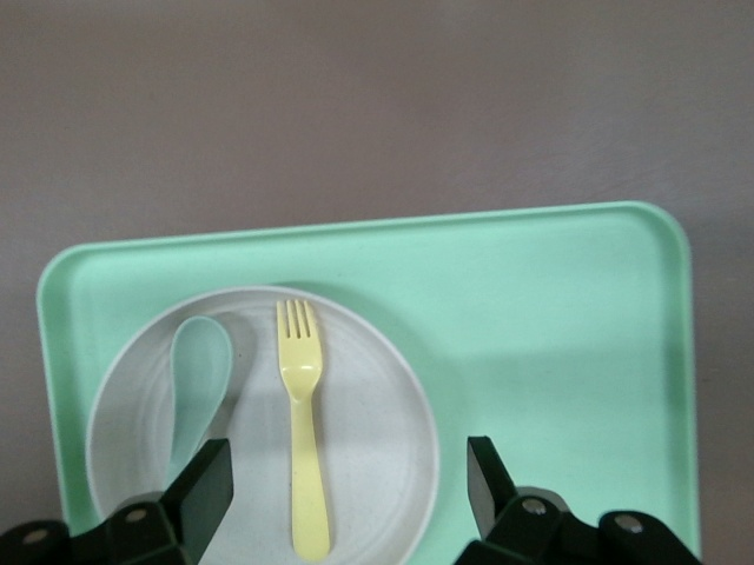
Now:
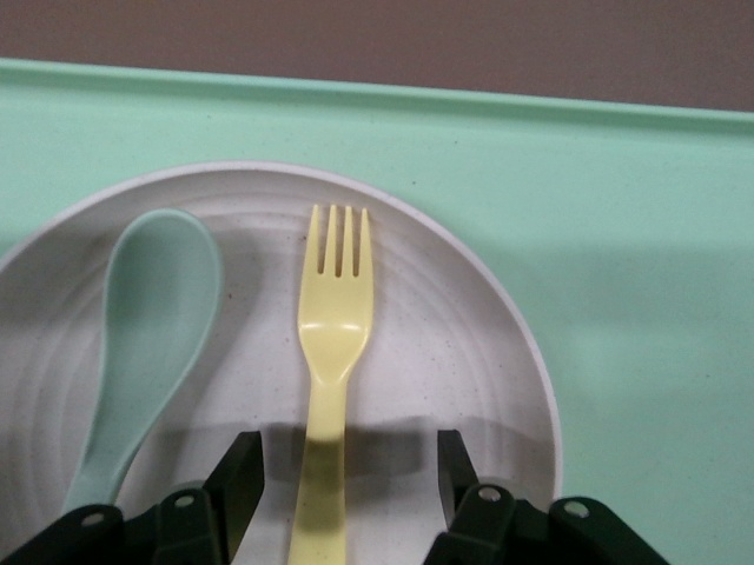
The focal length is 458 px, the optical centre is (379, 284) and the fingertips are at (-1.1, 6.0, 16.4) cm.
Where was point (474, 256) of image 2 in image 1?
[365, 322]
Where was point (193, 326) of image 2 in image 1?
[220, 375]
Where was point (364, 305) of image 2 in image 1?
[315, 353]
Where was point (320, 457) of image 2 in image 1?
[300, 443]
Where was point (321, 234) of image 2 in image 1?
[284, 316]
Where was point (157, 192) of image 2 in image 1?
[191, 306]
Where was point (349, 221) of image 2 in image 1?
[301, 304]
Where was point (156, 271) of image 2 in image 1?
[196, 345]
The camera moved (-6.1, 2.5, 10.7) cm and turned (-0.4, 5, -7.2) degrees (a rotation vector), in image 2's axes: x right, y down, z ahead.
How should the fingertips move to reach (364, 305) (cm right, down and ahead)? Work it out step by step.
In image 1: (315, 353)
Lens distortion: small
With the camera's turn undone = (315, 353) rotated by (0.4, -5, 7.2) degrees = (266, 340)
Shift in x = 266 - 364 = -98 px
Pixels from centre = 266 - 379 = -113 px
Depth = (focal length * move right - pixels from centre * move ahead) / shift = (458 * (-6.1) - (-113) * 10.7) / (-98) = (-2793.8 - (-1209.1)) / (-98) = -1584.7 / (-98) = 16.2 cm
Right of the camera = (x - centre x) * depth / focal length = (364 - 379) * 16.2 / 458 = -0.5 cm
Down from the camera = (y - centre y) * depth / focal length = (305 - 284) * 16.2 / 458 = 0.7 cm
Offset = (right, down, depth) - fingertips = (-0.5, 0.7, 16.2) - (-1.1, 6.0, 16.4) = (0.6, -5.3, -0.2) cm
Between the fingers? no
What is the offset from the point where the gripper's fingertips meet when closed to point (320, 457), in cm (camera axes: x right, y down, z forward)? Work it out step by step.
In image 1: (300, 443)
Lens distortion: small
With the camera's turn undone = (300, 443) rotated by (0.4, -5, 7.2) degrees = (239, 429)
Shift in x = 239 - 320 = -81 px
Pixels from centre = 239 - 379 = -140 px
Depth = (focal length * move right - pixels from centre * move ahead) / shift = (458 * (-6.1) - (-140) * 10.7) / (-81) = (-2793.8 - (-1498)) / (-81) = -1295.8 / (-81) = 16.0 cm
Right of the camera = (x - centre x) * depth / focal length = (320 - 379) * 16.0 / 458 = -2.1 cm
Down from the camera = (y - centre y) * depth / focal length = (457 - 284) * 16.0 / 458 = 6.0 cm
Offset = (right, down, depth) - fingertips = (-2.1, 6.0, 16.0) - (-1.1, 6.0, 16.4) = (-1.0, 0.0, -0.4) cm
Between the fingers? yes
